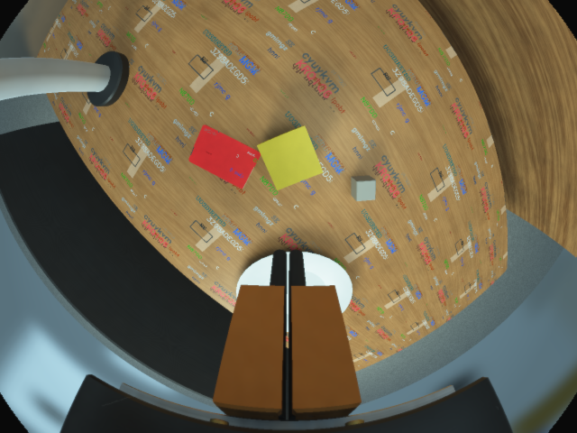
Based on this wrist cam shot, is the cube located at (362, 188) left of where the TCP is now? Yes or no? No
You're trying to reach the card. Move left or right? left
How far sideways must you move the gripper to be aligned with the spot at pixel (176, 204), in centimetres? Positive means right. -16.5
